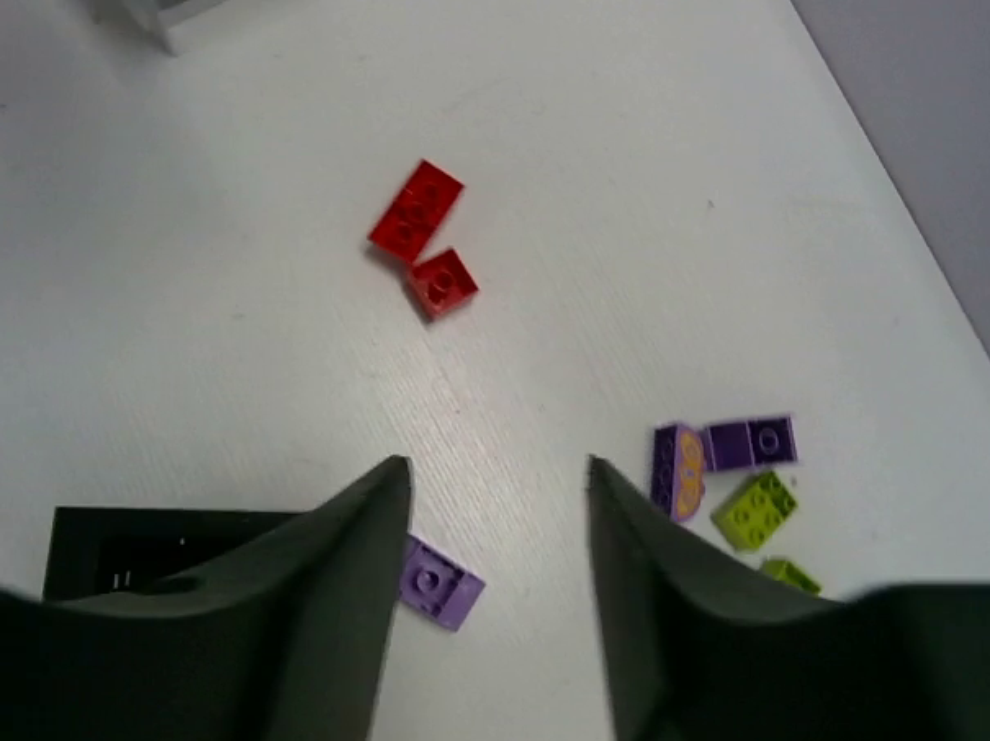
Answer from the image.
Starting at the red lego at (405, 228) in the picture, which horizontal direction leads away from the yellow lego at (761, 504), left or right?
1. left
2. right
1
In the camera image, is it false that the red lego at (405, 228) isn't on the yellow lego at (761, 504)'s right?
1. yes
2. no
2
